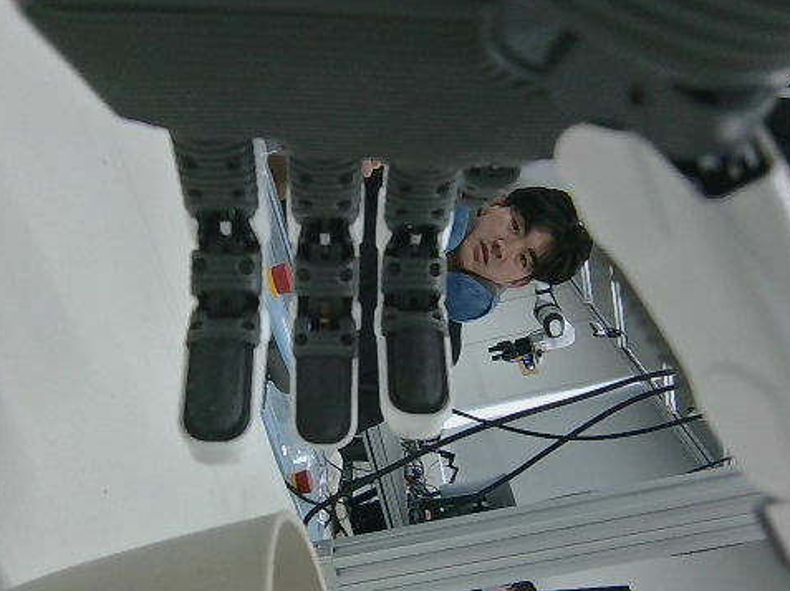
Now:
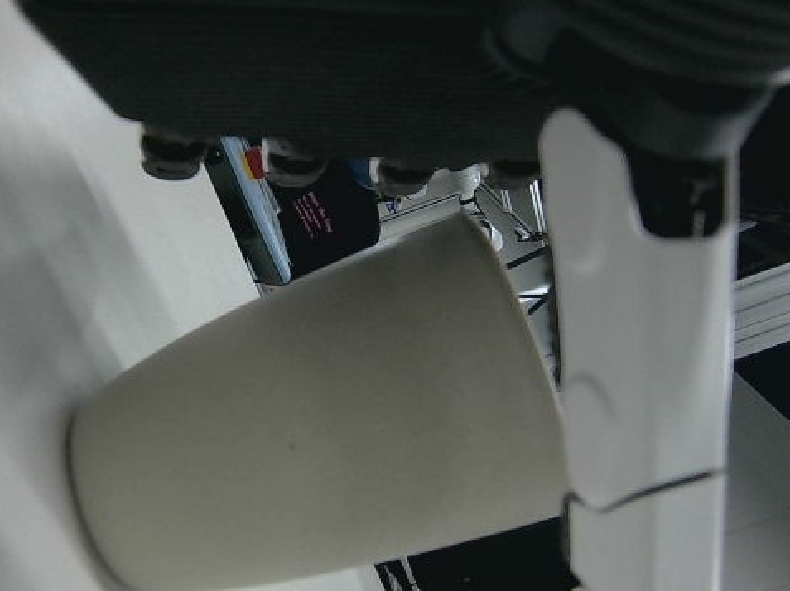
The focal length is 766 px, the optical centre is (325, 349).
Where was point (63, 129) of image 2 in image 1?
[4, 323]
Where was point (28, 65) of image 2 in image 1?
out of view
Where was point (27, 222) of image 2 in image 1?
out of view
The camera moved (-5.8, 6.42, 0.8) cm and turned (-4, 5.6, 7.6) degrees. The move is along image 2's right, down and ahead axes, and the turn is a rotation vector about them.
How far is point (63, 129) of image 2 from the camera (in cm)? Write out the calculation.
In image 1: (4, 323)
Lens distortion: small
Corrected for the turn = (4, 323) rotated by (4, -5.6, -7.6) degrees = (-93, 317)
Shift in y = 317 − 129 = 188 px
Pixels from centre = 317 − 349 = -32 px
Depth = (focal length × move down − pixels from centre × move ahead) ÷ shift = (766 × 6.42 − (-32) × 0.8) ÷ 188 = (4917.72 − (-25.6)) ÷ 188 = 4943.32 ÷ 188 = 26.3 cm
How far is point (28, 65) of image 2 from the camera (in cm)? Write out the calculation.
In image 1: out of view, so can't triangulate
Depth ≈ 25.1 cm
